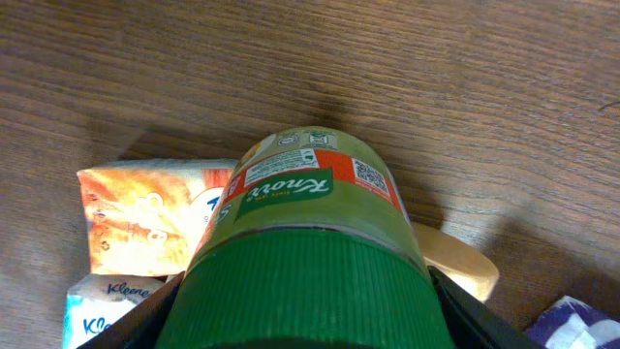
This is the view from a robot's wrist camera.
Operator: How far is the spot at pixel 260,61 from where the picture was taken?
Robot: ~0.147 meters
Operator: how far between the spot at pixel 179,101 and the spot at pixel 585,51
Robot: ~0.188 meters
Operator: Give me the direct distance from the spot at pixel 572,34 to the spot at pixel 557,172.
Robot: ~0.062 meters
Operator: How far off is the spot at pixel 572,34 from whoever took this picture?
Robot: ~0.137 meters
